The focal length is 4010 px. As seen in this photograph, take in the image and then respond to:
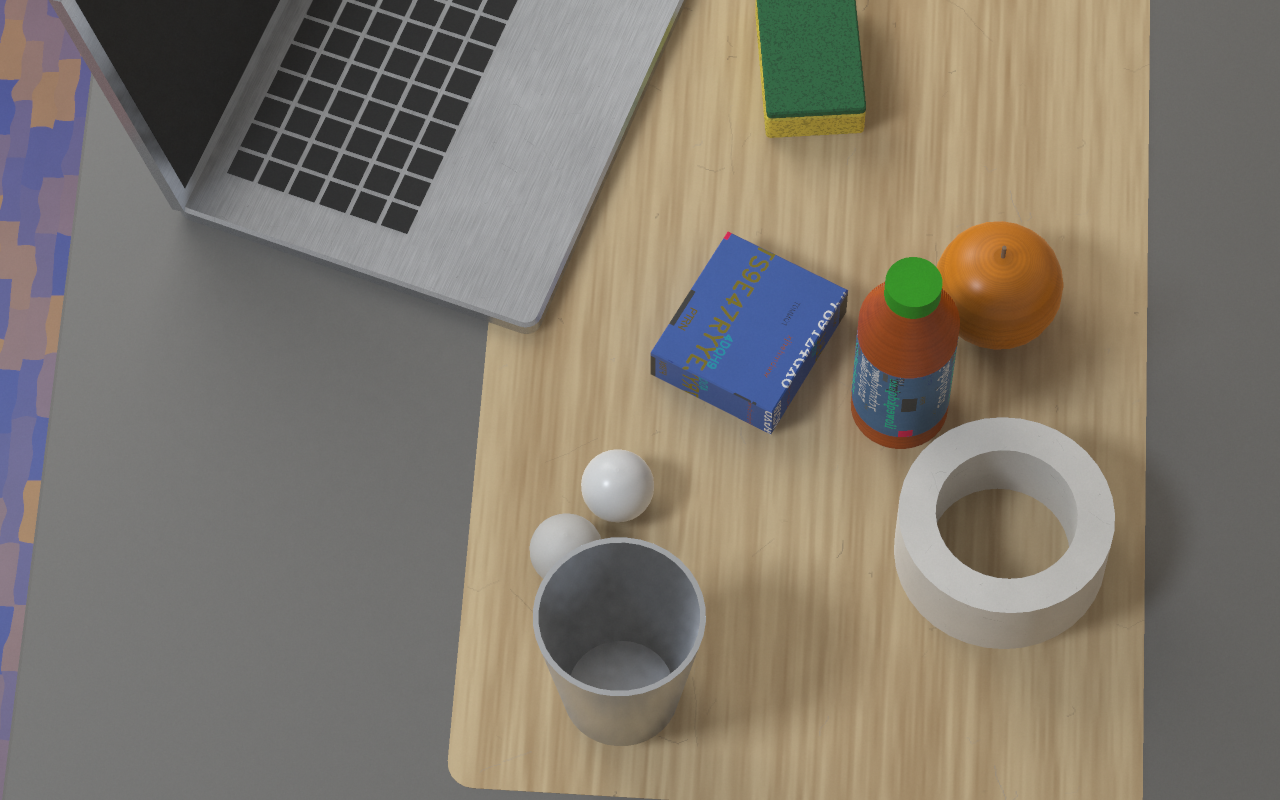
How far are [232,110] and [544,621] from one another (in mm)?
404

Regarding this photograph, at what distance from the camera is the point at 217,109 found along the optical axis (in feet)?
7.489

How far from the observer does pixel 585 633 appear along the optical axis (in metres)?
2.140

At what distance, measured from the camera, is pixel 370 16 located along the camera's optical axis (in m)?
2.329

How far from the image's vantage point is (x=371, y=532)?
2.193 meters

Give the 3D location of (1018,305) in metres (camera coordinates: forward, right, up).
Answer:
(2.191, 0.207, 0.052)

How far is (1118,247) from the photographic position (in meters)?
2.271

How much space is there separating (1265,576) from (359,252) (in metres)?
0.535

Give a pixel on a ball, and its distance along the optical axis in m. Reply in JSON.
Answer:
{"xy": [617, 485], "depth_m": 2.163}

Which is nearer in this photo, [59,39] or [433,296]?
[433,296]

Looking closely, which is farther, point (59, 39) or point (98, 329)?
point (59, 39)

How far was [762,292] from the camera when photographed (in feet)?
7.307

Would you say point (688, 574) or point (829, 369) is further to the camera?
point (829, 369)

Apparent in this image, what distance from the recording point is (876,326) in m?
2.122

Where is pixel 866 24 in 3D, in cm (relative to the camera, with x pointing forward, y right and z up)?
(233.9, 13.2, 21.9)

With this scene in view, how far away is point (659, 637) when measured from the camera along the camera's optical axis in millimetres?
2140

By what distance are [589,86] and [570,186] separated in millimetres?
67

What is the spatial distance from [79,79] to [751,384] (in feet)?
3.630
